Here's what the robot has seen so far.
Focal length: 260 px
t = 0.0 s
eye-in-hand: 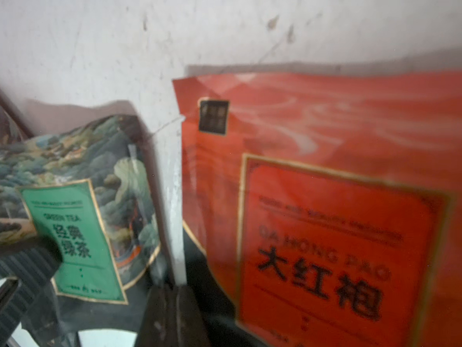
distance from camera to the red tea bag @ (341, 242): 6 centimetres
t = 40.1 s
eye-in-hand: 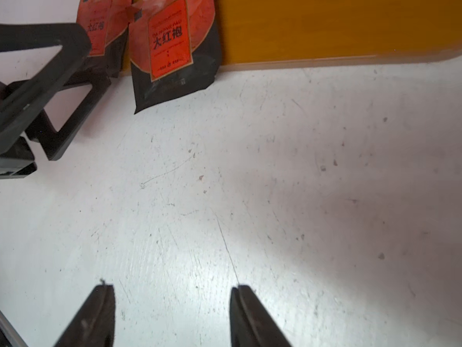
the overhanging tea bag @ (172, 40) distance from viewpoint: 19 centimetres
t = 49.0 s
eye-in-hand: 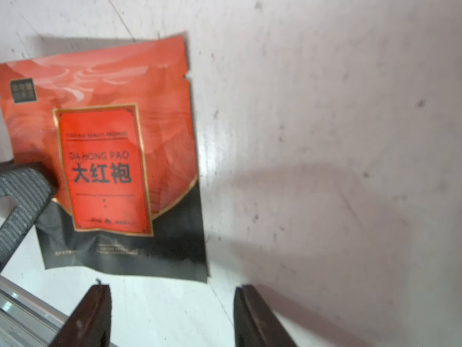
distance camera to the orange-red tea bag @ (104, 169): 10 centimetres
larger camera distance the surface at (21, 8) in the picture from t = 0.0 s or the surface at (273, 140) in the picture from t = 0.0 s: the surface at (21, 8) in the picture from t = 0.0 s
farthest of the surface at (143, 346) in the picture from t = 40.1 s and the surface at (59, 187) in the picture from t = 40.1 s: the surface at (59, 187) in the picture from t = 40.1 s
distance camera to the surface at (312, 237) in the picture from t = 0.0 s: 7 centimetres
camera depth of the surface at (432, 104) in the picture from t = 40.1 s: 14 centimetres
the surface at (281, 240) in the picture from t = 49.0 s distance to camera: 10 centimetres
